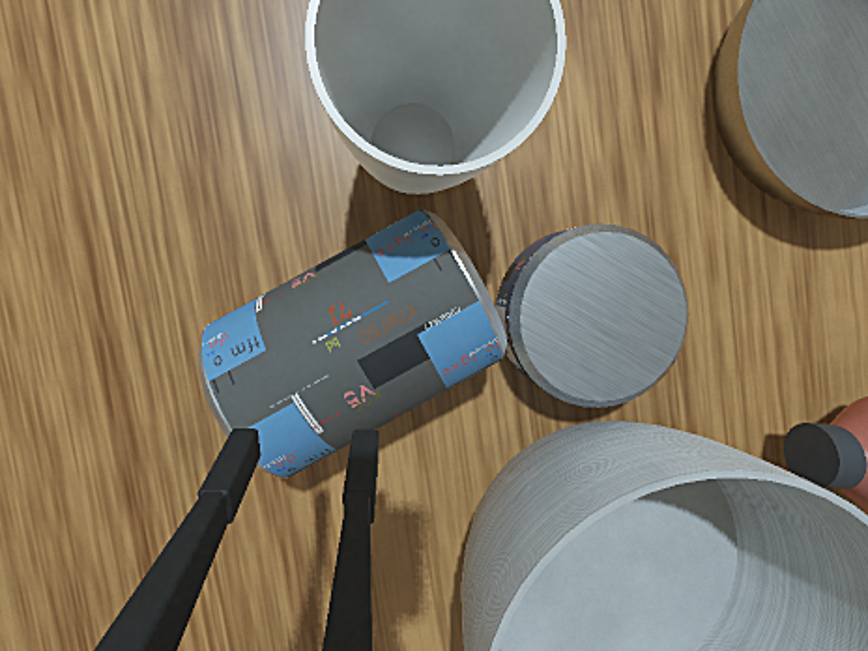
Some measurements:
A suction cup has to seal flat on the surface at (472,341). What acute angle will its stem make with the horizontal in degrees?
~61 deg
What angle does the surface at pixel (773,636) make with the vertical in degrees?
~10 deg
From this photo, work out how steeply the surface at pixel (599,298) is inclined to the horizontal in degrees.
~0 deg
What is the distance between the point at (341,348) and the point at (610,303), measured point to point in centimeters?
~12.5 centimetres
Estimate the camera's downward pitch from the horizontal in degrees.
~81 deg
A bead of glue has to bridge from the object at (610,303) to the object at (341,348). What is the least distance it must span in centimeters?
~0.6 centimetres
